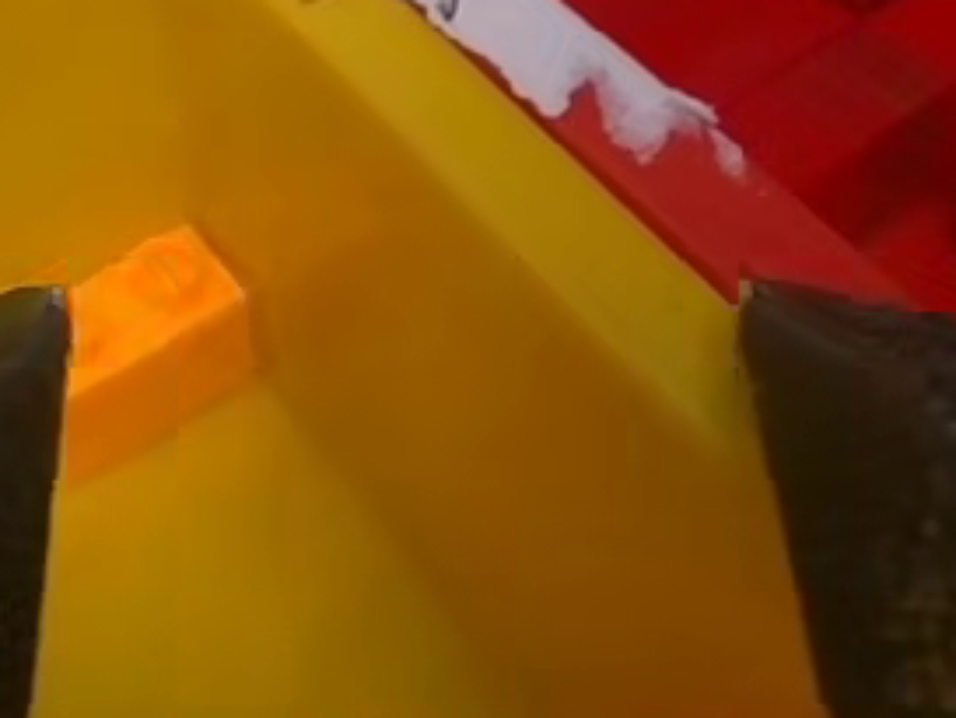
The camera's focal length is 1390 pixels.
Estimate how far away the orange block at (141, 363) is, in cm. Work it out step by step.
Actual size: about 2.4 cm
Edge pixels: (85, 277), (183, 426)
Size in the image = sqrt((183 - 85)^2 + (426 - 277)^2) = 178 px
Depth = focal length * actual size / size in the image = 1390 * 2.4 / 178 = 18.7 cm
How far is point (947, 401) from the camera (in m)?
0.07
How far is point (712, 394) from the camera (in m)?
0.11
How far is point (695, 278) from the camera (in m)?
0.11
